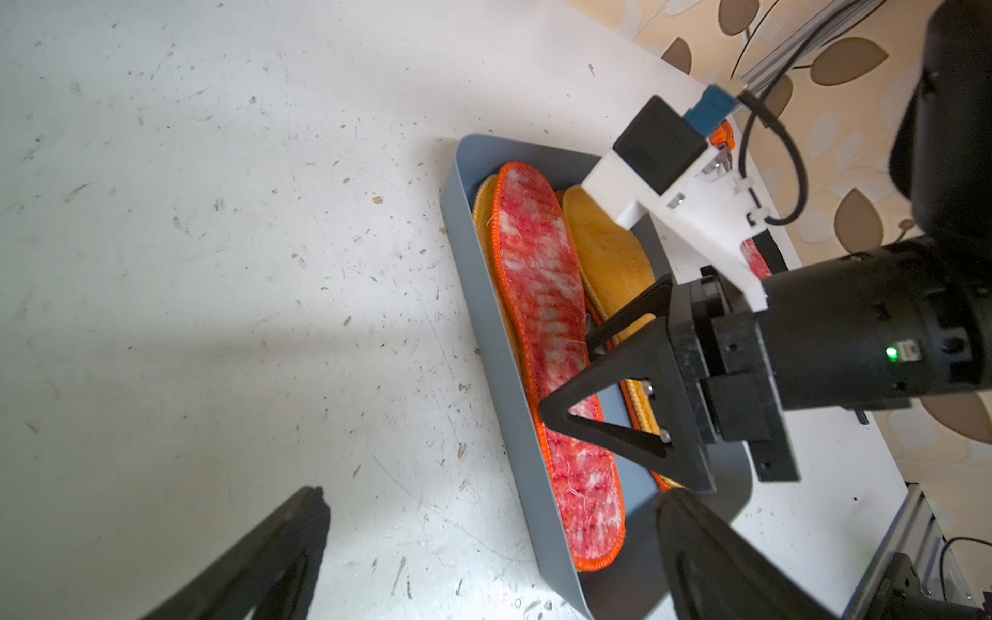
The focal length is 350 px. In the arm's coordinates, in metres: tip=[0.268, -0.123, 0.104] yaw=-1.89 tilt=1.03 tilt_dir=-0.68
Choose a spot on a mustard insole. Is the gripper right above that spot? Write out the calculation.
Mustard insole: at (605, 251)
Going straight down, the gripper lands at: (397, 497)
Error right in the image: about 0.142 m
Error up in the image: about 0.164 m
Image right, in the arm's axes = (cos(yaw), sin(yaw)) = (cos(-1.89), sin(-1.89)) = (-0.314, -0.949)
Image up, in the arm's axes = (-sin(yaw), cos(yaw)) = (0.949, -0.314)
Move = error right * image right + error up * image up = 0.142 * (-0.314, -0.949) + 0.164 * (0.949, -0.314) = (0.111, -0.186) m
Goal = tip + move = (0.268, -0.123) + (0.111, -0.186) = (0.379, -0.309) m
Distance to move = sqrt(0.111^2 + (-0.186)^2) = 0.217 m
Lined up (within 0.02 m)? 0.217 >= 0.02, so no
